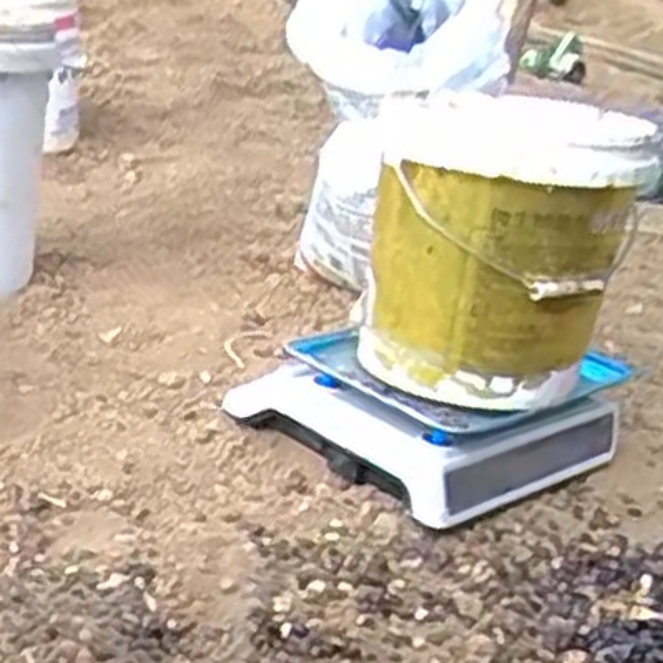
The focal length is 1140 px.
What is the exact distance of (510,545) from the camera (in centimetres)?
114.5

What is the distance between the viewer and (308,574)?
1041 millimetres

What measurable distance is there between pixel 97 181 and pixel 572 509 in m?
1.54

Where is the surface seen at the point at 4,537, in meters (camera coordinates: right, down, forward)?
(-0.299, 0.187, 1.003)

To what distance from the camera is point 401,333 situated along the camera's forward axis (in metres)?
1.23

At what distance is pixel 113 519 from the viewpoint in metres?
1.09

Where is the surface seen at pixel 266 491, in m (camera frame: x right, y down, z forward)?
(-0.069, 0.171, 1.209)

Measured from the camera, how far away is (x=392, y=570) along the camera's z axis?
3.507ft

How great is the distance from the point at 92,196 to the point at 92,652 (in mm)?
1691

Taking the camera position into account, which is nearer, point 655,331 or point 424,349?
point 424,349

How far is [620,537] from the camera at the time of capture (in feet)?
3.90

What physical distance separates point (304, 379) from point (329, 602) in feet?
1.12

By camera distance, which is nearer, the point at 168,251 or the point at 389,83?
the point at 389,83

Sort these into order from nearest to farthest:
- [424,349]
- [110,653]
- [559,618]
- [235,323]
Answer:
[110,653] → [559,618] → [424,349] → [235,323]

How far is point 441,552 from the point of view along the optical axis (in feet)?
3.66

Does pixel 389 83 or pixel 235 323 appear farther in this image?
pixel 235 323

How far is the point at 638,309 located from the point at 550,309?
105.2 centimetres

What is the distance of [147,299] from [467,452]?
2.355ft

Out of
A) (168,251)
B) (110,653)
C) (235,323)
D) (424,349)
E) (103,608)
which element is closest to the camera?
(110,653)

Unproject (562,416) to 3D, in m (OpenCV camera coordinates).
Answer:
(0.248, 0.094, 1.262)

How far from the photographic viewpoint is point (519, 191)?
1.11 metres

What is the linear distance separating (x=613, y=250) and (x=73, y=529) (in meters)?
0.60

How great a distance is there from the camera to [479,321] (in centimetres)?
116.4
